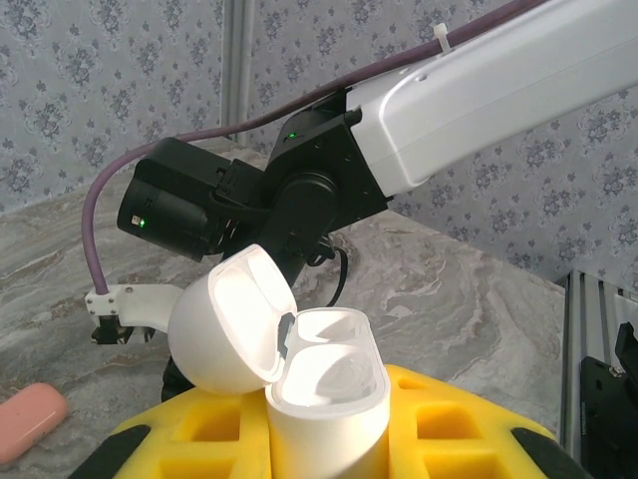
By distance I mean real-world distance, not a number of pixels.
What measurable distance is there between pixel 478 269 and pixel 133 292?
1.674 feet

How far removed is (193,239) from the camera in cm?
24.3

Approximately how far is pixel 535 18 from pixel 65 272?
0.50 meters

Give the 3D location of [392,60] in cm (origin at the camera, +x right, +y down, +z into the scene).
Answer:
(4.0, -9.5, 20.6)

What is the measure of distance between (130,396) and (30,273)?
0.21 meters

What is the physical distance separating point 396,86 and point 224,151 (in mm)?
645

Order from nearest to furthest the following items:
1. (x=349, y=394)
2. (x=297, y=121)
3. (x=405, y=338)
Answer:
(x=349, y=394), (x=297, y=121), (x=405, y=338)

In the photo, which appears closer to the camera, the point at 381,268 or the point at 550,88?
the point at 550,88

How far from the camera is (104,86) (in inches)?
23.32

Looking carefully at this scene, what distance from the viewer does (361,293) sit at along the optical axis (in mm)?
520

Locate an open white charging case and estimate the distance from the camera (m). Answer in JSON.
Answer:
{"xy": [334, 363], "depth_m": 0.070}

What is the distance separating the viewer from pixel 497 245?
2.352ft

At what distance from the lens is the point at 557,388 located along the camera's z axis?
17.73 inches

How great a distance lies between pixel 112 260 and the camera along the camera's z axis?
0.48 m

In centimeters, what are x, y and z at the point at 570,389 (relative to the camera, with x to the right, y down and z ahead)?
(29.1, 17.2, 44.4)

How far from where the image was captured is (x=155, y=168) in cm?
23.4

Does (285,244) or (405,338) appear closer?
(285,244)

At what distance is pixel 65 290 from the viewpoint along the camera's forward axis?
0.43m
